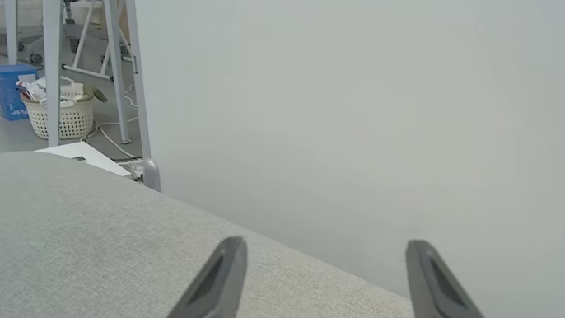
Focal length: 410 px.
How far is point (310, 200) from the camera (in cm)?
68.0
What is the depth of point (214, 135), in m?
0.76
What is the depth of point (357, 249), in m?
0.66
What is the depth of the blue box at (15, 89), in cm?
175.2
